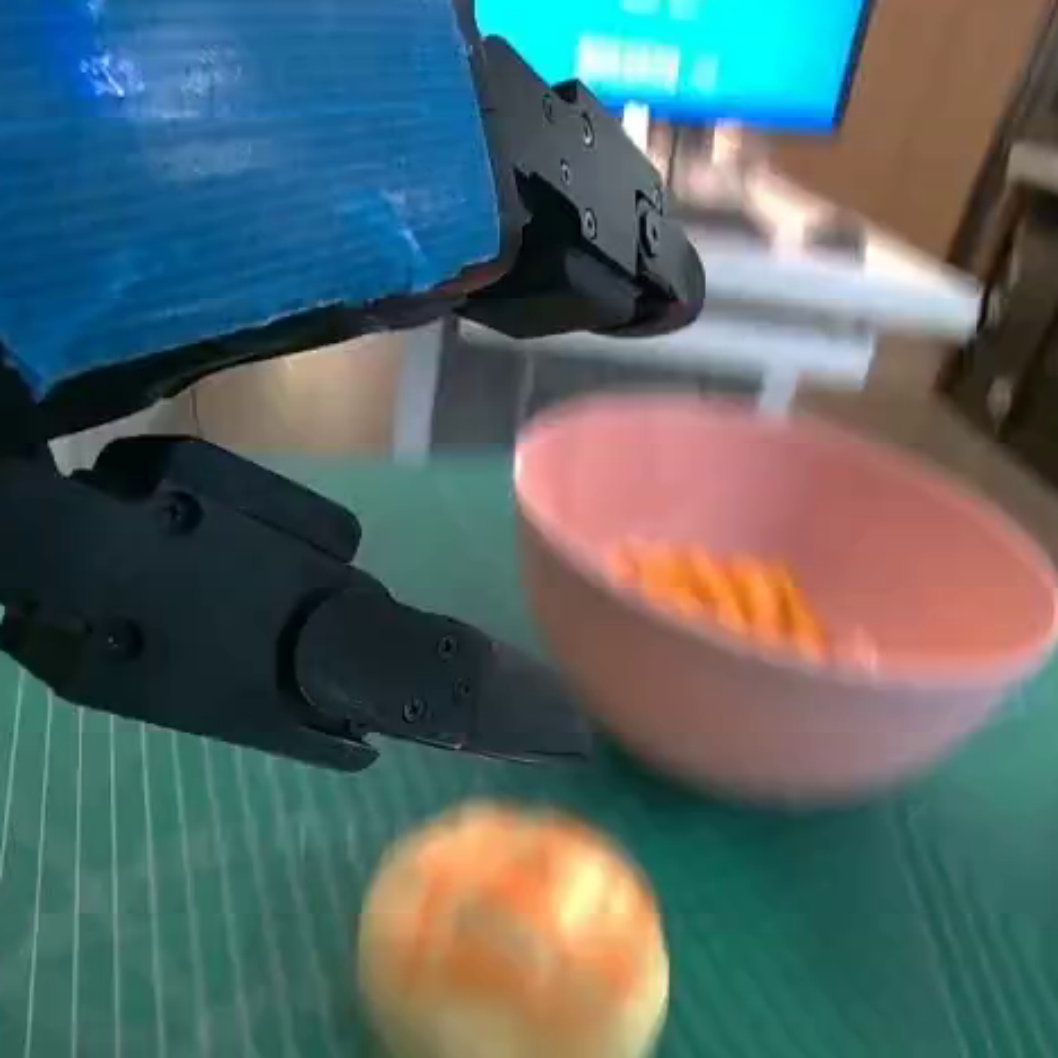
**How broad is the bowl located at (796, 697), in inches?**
6.2 in.

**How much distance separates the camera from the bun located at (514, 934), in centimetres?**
19.5 cm.

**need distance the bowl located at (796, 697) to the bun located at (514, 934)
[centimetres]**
10.1 cm.

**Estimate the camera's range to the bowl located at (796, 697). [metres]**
0.245 m.

